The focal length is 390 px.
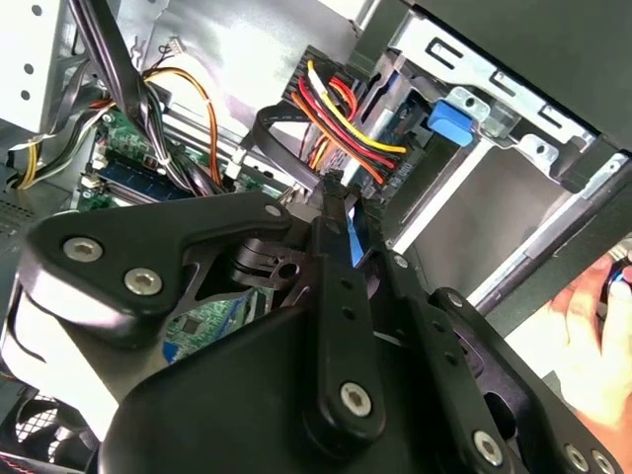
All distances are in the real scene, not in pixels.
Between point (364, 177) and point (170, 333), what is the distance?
323mm

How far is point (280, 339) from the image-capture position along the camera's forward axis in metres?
0.077

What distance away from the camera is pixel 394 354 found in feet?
0.287

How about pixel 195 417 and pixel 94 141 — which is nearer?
pixel 195 417

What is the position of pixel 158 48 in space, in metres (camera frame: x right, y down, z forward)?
(-0.108, -0.129, 0.269)

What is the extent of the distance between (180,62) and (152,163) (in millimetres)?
77

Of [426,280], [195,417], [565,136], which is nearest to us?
[195,417]

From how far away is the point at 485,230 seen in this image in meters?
0.223

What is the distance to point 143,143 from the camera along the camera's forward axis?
300 millimetres

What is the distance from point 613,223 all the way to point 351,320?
0.130 meters

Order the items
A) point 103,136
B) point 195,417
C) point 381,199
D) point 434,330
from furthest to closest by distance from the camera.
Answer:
point 103,136 > point 381,199 > point 434,330 > point 195,417

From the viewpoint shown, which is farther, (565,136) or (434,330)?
(565,136)

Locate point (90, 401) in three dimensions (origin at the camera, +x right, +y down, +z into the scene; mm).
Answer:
(-37, 28, 65)

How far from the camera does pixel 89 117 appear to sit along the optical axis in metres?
0.280

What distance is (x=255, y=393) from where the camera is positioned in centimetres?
6.4

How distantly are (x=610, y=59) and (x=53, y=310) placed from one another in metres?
0.161

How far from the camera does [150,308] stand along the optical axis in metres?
0.066

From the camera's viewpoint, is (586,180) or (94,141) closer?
(586,180)

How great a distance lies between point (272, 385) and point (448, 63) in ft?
0.365

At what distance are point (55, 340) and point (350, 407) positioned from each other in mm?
51

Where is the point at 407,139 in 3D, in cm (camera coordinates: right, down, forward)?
(3.6, -3.7, 15.3)

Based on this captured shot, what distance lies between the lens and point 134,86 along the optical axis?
0.595ft

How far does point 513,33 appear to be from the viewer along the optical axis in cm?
11.7
